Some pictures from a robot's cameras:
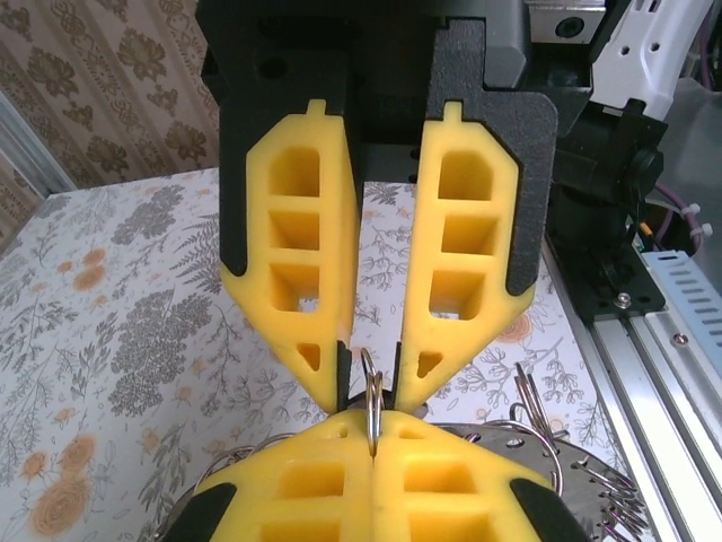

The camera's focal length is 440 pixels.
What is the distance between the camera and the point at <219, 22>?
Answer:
The distance from the camera to the point at <219, 22> is 9.5 centimetres.
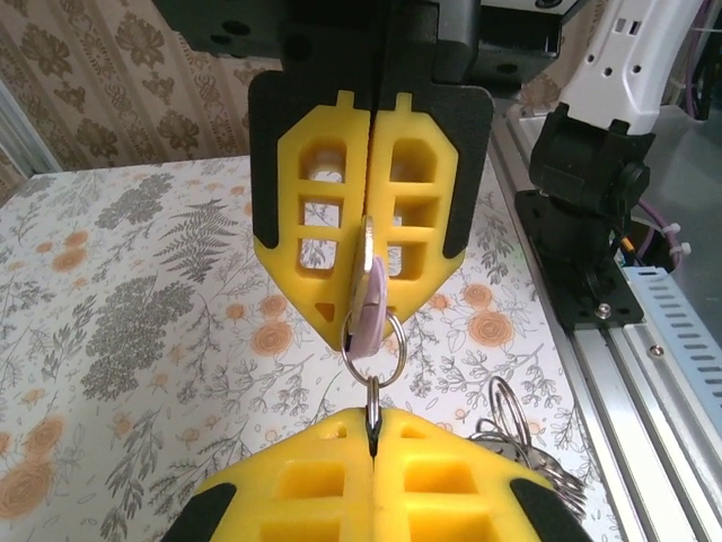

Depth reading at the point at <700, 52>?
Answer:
From the viewpoint of this photo, the point at <700, 52> is 55.0 centimetres away.
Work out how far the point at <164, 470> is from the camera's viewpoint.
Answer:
The point at <164, 470> lies at roughly 33.5 centimetres from the camera.
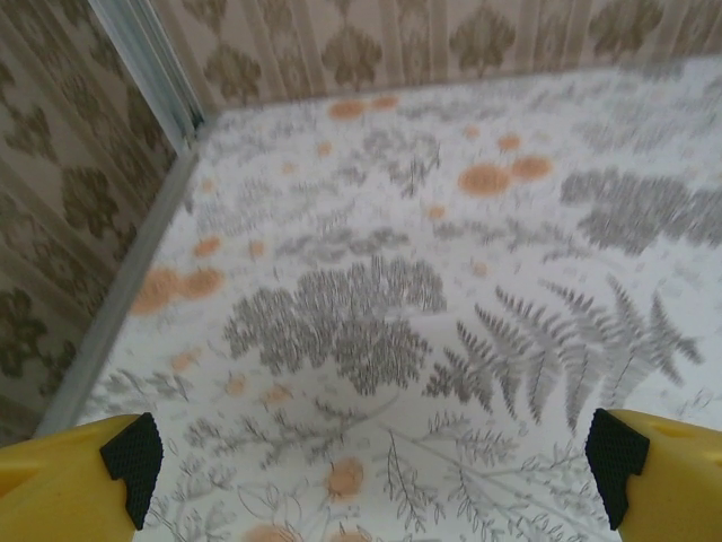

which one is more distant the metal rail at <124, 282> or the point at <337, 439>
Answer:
For the metal rail at <124, 282> versus the point at <337, 439>, the deeper object is the metal rail at <124, 282>.
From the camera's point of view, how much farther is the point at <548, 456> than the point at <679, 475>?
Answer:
In this image, the point at <548, 456> is behind the point at <679, 475> by roughly 15.9 centimetres.
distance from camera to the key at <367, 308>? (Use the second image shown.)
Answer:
Judging by eye, the key at <367, 308> is 9.5 centimetres from the camera.
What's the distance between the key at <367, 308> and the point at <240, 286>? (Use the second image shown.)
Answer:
Measured in 3D, the distance from the key at <367, 308> to the point at <240, 286> is 39.7 centimetres.
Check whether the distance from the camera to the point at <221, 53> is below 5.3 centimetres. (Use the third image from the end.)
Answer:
nope
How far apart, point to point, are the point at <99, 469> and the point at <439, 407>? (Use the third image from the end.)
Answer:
The point at <439, 407> lies at a distance from the point at <99, 469> of about 28.9 centimetres.
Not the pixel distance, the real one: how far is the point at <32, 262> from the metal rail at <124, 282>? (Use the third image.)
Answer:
distance from the point at <32, 262> to the metal rail at <124, 282> is roughly 7.1 centimetres
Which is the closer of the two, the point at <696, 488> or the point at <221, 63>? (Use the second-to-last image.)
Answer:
Of the two, the point at <696, 488> and the point at <221, 63>, the one nearest the camera is the point at <696, 488>.
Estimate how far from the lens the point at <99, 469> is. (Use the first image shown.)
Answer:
The camera is separated from the point at <99, 469> by 36.6 centimetres.
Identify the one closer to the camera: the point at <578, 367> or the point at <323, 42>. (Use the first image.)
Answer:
Comparing the point at <578, 367> with the point at <323, 42>, the nearer to the camera is the point at <323, 42>.
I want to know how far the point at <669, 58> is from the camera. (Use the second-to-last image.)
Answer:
The distance between the lens and the point at <669, 58> is 30.8 centimetres.
